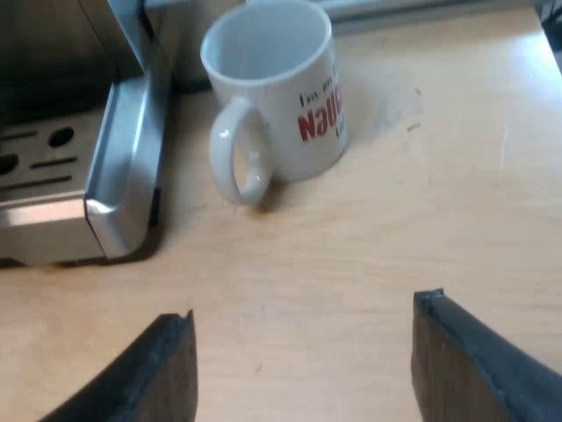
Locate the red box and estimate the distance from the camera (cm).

Not in the image.

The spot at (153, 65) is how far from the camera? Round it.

41 centimeters.

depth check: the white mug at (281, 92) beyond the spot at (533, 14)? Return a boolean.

False

